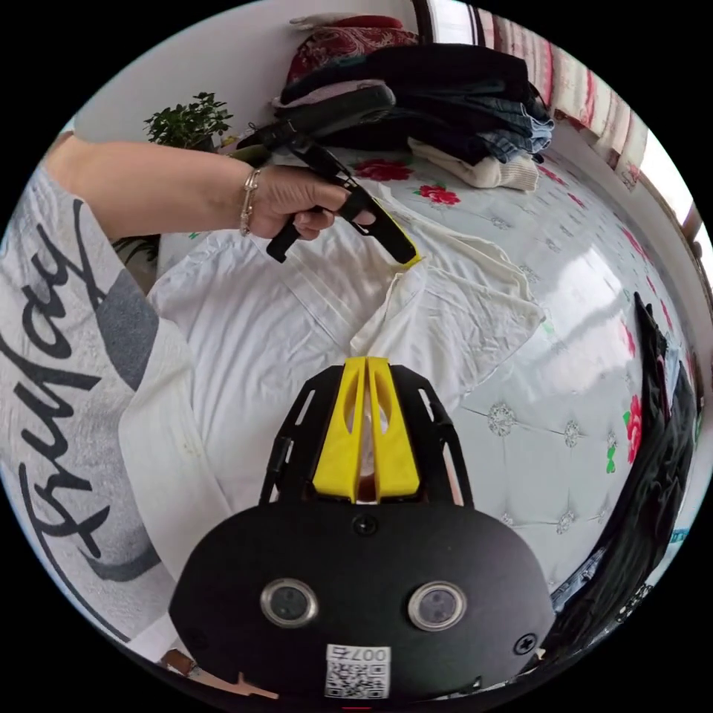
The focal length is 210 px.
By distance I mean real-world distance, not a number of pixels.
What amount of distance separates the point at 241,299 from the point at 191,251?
264 millimetres

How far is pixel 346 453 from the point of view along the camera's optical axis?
0.070 meters

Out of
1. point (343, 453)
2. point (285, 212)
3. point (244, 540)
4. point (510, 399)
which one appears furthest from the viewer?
point (510, 399)

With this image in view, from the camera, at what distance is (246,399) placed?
24.0 cm

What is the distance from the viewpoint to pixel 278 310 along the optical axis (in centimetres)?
27.5

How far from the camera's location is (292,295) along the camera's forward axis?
28.0cm

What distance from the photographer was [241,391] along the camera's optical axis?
24.4 cm

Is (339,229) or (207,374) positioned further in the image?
(339,229)

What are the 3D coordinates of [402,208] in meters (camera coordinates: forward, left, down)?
(0.330, -0.088, -0.303)

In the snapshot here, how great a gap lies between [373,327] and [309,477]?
208 millimetres

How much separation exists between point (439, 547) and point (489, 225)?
0.483 meters

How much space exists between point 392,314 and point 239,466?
0.266 meters

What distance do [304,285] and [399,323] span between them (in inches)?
5.84

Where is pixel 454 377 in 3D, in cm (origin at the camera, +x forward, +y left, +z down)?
(23.0, -11.4, 1.3)

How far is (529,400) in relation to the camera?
0.212 meters

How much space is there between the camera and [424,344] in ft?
0.799

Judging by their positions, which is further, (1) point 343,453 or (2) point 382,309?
(2) point 382,309

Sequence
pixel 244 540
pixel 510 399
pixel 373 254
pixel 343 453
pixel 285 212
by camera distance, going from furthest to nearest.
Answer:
1. pixel 373 254
2. pixel 510 399
3. pixel 285 212
4. pixel 343 453
5. pixel 244 540

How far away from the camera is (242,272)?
30.4cm

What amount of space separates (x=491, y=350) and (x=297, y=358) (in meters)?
0.245

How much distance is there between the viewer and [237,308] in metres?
0.283

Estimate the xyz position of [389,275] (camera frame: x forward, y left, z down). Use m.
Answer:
(0.277, -0.045, -0.127)

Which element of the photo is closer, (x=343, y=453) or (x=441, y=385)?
(x=343, y=453)
